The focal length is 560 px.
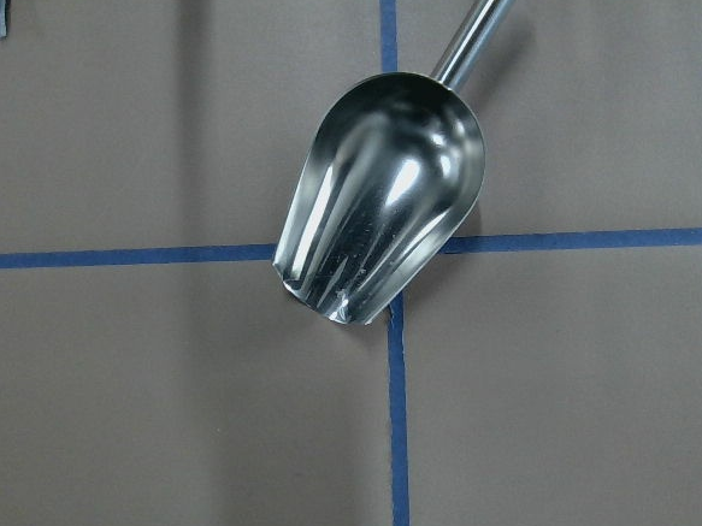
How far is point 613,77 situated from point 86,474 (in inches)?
16.19

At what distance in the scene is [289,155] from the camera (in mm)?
355

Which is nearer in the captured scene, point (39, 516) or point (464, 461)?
point (464, 461)

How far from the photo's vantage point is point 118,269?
0.361 m

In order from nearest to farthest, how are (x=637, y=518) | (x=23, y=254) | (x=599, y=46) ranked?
(x=637, y=518)
(x=599, y=46)
(x=23, y=254)

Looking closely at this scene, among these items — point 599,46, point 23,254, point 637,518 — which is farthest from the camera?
point 23,254

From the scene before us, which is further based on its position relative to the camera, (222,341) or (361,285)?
(222,341)

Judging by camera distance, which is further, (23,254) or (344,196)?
(23,254)

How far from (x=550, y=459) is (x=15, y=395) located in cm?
34.1

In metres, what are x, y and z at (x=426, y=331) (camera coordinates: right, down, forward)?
(0.046, 0.042, 0.339)

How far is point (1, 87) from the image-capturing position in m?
0.378

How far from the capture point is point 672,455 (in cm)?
32.0

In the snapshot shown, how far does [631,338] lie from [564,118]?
0.137 m

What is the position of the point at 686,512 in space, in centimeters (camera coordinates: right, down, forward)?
(19.2, 14.3, 31.7)

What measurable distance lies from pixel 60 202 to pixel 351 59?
213mm

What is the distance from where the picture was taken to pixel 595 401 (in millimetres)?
326

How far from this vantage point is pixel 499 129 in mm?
343

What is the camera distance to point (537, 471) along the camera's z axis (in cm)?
32.6

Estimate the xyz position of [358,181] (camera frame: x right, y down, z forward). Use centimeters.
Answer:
(0.4, -4.8, 32.6)

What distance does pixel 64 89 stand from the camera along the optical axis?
0.374 metres

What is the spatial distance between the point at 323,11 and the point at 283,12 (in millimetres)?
26

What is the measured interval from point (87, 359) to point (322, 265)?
167 mm

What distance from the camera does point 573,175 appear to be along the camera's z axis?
336mm
